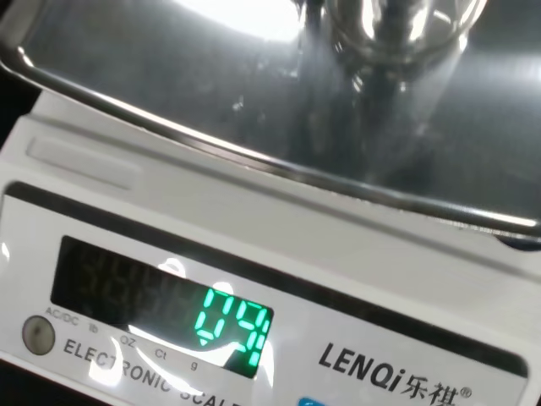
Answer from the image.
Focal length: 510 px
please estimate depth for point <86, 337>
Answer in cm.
18.2
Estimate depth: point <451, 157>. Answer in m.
0.153
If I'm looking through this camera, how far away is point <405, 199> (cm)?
14.8
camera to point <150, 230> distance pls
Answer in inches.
6.8
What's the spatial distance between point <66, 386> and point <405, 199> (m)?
0.134
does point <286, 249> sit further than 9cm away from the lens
Yes
